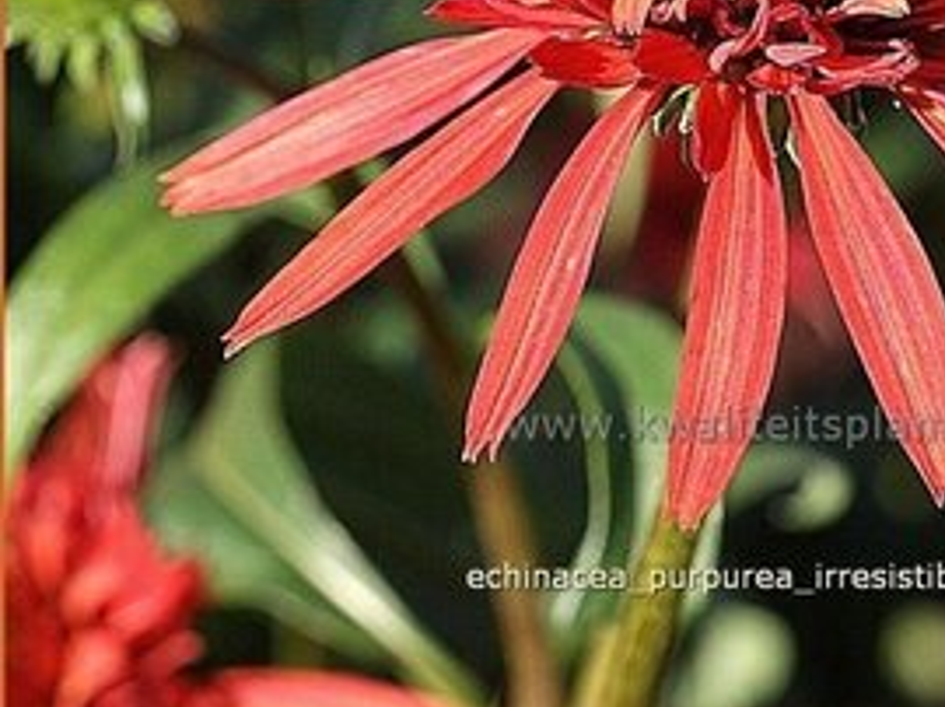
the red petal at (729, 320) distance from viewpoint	32.7cm.
